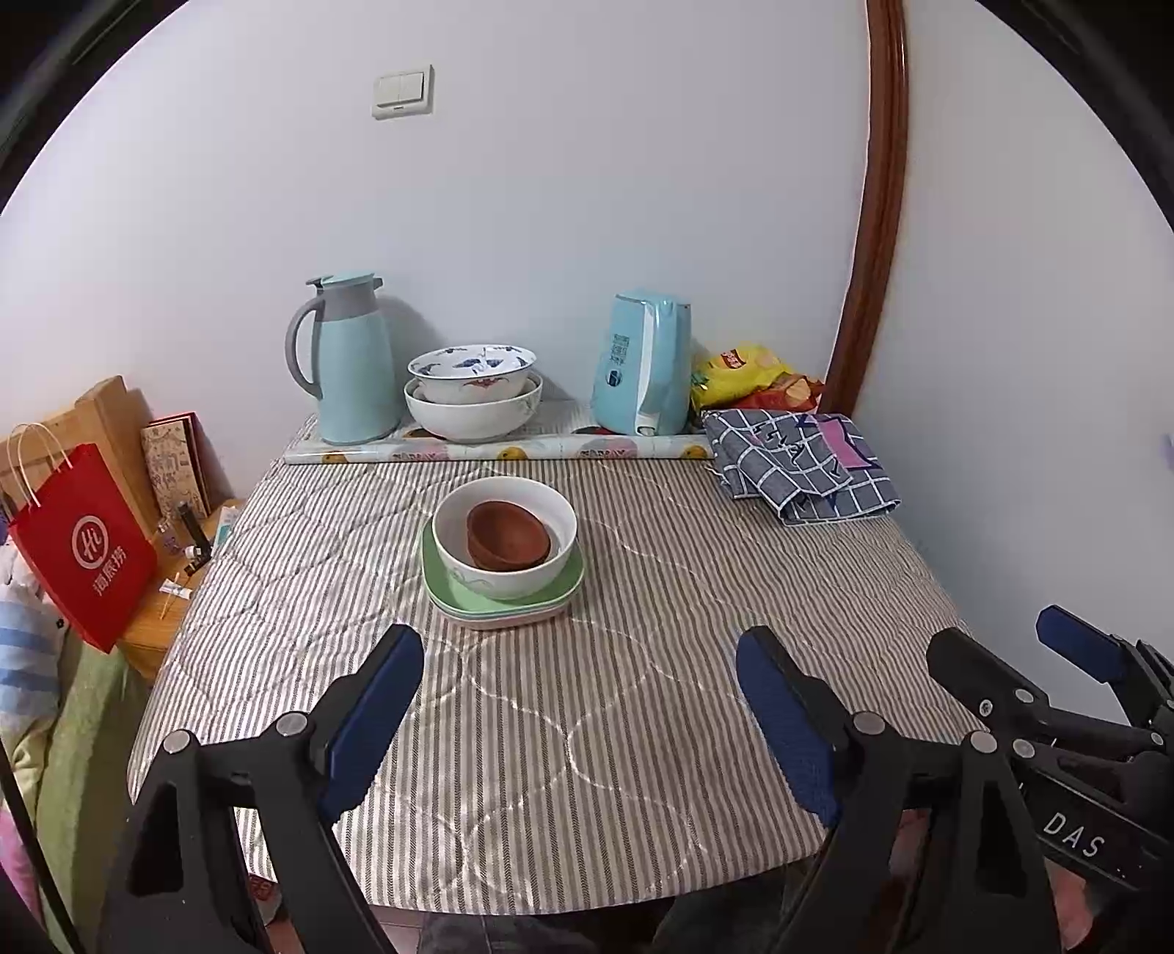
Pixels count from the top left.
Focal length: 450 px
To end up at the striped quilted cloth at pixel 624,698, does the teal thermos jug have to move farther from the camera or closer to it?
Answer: Closer
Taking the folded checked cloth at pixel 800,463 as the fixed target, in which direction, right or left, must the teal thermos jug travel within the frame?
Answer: Right
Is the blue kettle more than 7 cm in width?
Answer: Yes
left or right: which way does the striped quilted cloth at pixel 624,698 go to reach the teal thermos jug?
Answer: Left
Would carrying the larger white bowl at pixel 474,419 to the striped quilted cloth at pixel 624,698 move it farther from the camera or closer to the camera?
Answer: Closer
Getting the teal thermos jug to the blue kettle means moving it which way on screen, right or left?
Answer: Right
